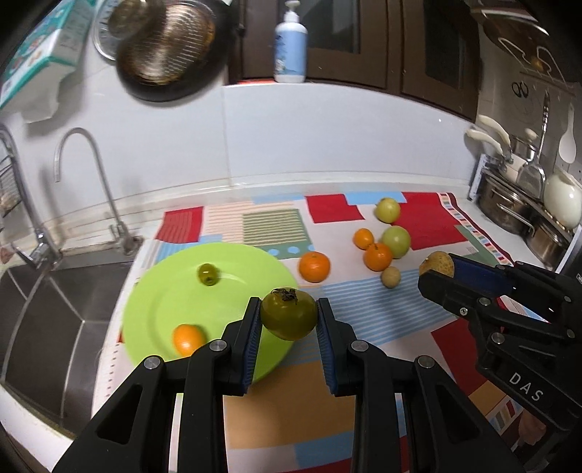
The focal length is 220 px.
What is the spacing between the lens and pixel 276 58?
0.31 metres

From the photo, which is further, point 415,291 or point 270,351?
point 415,291

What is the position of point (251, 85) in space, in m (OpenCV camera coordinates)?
(-0.066, -0.287, 0.318)

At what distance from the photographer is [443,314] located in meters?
0.24

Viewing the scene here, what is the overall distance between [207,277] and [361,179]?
1.265ft

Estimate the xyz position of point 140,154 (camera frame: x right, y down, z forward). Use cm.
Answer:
(-29.4, -18.4, 34.7)

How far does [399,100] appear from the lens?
1.199 feet

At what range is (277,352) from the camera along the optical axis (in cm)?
19.5

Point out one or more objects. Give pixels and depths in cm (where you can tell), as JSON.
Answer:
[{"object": "dark green tomato-like fruit", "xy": [288, 313], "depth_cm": 10.0}, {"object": "small orange", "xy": [187, 339], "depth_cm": 18.7}, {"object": "small green fruit", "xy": [208, 274], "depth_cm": 26.4}, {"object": "lime green plate", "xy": [163, 309], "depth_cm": 24.0}, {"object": "pump bottle", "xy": [290, 43]}, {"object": "steel sink", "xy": [54, 302]}]

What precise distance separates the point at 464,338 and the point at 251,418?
10.49 inches

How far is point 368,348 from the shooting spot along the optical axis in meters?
0.07

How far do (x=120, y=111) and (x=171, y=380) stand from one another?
47.0cm

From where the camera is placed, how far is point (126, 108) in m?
0.28

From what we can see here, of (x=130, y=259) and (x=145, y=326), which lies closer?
(x=145, y=326)

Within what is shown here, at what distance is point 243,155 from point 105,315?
379mm

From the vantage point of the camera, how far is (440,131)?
1.375ft

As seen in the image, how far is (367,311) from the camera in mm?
251
